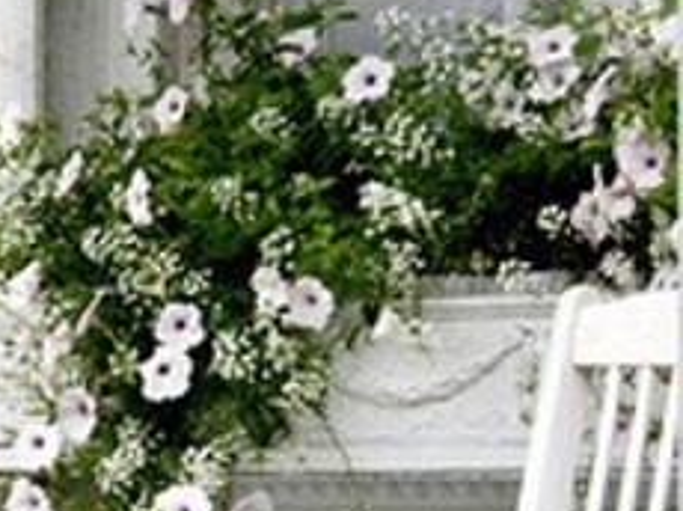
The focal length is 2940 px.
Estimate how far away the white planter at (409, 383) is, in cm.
326.6
